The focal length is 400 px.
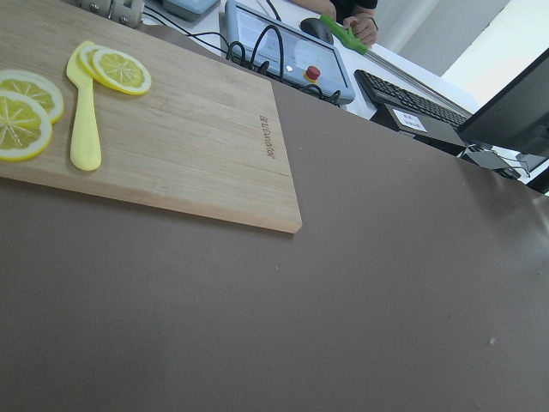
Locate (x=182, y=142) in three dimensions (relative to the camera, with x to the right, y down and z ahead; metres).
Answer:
(-0.089, -0.064, 0.384)

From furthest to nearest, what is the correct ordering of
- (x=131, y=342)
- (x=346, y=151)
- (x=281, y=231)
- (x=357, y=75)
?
(x=357, y=75)
(x=346, y=151)
(x=281, y=231)
(x=131, y=342)

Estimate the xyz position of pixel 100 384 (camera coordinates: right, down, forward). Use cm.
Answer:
(-10.6, 10.8, 24.3)

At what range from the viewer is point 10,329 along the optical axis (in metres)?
0.238

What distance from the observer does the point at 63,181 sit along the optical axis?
0.303 metres

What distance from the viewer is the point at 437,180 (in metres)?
0.653

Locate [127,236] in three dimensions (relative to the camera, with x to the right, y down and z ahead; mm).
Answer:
(-116, 22, 314)

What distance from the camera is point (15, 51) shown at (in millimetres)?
349

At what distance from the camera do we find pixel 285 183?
0.424 m

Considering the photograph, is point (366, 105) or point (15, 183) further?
point (366, 105)

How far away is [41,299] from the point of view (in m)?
0.256

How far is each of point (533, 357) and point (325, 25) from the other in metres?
1.016

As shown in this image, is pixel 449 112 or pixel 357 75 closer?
pixel 357 75

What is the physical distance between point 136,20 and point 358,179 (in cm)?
34.0

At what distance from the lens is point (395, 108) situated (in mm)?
861

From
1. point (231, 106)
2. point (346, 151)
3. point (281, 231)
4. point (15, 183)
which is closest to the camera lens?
point (15, 183)

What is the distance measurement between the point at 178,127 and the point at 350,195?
22.8 cm

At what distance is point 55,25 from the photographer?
396 mm

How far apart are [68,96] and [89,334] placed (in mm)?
208

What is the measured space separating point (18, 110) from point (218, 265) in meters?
0.193

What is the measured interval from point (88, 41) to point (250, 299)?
302mm

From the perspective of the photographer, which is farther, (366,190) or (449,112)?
(449,112)

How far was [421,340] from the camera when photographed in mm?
405
